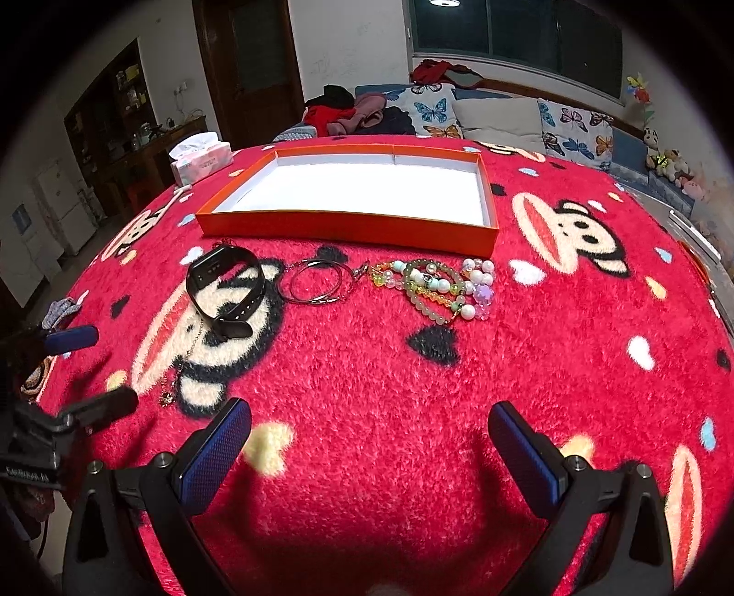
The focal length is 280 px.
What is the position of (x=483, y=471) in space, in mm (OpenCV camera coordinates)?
(55, 74, 111)

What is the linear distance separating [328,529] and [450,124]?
187.1cm

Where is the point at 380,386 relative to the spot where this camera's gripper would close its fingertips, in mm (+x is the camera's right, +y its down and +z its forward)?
(5, 1, 18)

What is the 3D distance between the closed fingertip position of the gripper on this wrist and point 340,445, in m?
0.03

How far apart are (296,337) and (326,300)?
3.4cm

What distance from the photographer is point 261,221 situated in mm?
239

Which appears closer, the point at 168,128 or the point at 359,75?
the point at 359,75

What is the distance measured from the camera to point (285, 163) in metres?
0.37

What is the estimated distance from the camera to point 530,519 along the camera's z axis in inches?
3.56

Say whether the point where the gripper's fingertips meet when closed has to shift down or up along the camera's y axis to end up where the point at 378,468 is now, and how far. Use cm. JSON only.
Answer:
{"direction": "down", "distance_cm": 3.5}

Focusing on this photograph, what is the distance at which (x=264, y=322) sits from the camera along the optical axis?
0.18m

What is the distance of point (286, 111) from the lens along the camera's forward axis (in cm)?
179.5

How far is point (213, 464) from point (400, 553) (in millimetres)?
87

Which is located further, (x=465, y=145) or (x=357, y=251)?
(x=465, y=145)

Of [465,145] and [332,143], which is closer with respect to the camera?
[465,145]

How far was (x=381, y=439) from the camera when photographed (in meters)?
0.13

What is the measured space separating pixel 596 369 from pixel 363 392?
0.15 meters

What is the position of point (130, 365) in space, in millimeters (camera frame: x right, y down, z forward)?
(-194, 40, 168)

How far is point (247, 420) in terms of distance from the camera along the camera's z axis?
0.349 feet

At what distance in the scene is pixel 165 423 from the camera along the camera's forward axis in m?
0.14

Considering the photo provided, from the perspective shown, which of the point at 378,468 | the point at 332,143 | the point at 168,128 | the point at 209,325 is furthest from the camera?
the point at 168,128

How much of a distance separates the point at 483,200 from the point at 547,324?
154 millimetres

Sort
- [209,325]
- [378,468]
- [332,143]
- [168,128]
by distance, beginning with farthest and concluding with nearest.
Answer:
[168,128]
[332,143]
[209,325]
[378,468]

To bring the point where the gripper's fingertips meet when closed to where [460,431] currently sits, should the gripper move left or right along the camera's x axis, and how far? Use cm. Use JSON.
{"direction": "right", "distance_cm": 4.5}

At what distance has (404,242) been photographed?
0.22 metres

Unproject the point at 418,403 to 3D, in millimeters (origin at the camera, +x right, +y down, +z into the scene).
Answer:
(26, 45, 139)

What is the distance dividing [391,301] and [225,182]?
39.6 centimetres
